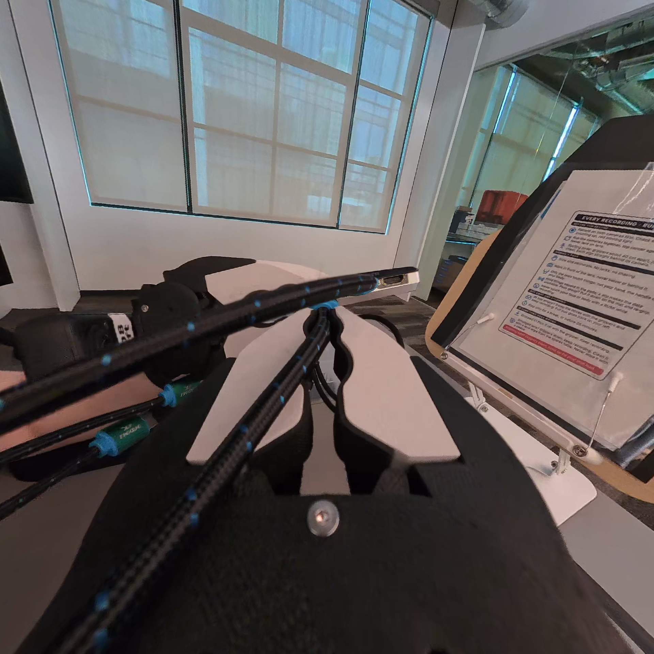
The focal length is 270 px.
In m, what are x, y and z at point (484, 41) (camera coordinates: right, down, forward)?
(1.483, -2.680, 2.578)

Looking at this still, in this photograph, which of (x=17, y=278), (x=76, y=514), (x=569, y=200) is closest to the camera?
(x=76, y=514)

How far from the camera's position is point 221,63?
7.205ft

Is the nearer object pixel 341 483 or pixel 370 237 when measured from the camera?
pixel 341 483

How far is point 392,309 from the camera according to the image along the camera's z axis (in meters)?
3.273

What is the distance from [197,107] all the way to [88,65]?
26.76 inches

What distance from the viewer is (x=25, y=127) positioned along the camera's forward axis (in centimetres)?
176.9

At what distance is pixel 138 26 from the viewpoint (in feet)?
6.309

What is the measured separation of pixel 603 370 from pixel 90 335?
0.464m

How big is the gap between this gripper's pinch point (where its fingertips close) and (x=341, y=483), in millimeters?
316

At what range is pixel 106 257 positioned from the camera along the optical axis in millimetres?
2339

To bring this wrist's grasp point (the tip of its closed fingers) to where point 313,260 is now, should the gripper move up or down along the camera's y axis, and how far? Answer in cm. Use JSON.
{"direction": "up", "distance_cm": 77.4}

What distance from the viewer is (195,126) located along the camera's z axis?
229.1 centimetres

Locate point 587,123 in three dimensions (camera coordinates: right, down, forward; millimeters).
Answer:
(4069, -3180, 4287)

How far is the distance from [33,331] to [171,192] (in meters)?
2.843

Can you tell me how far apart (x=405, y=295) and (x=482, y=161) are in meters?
2.138

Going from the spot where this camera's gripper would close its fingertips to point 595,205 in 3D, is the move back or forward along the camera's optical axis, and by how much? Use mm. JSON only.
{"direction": "forward", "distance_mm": 196}

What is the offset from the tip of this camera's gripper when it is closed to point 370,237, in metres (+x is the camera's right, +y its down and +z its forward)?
(0.538, -1.111, 3.273)

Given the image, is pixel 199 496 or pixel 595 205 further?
pixel 595 205

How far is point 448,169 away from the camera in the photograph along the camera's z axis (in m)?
3.159

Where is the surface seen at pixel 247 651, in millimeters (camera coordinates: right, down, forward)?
(-11, 44, 37)

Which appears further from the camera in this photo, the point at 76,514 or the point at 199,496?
the point at 76,514

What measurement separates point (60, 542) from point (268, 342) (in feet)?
1.195

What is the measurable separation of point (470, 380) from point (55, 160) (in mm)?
2950

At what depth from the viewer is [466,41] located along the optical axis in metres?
2.624

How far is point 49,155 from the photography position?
1943 mm

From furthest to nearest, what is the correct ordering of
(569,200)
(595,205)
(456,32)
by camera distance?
(456,32) > (569,200) > (595,205)
